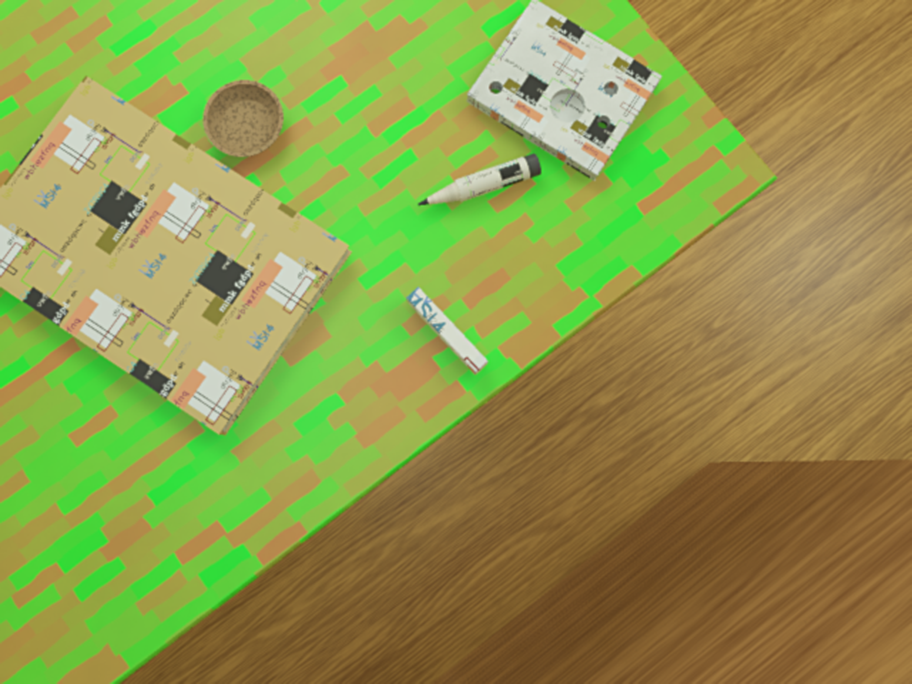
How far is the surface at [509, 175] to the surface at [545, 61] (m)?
0.095
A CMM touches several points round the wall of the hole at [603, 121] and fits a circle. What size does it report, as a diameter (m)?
0.010
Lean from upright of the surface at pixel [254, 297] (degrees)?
90
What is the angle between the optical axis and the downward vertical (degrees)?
8
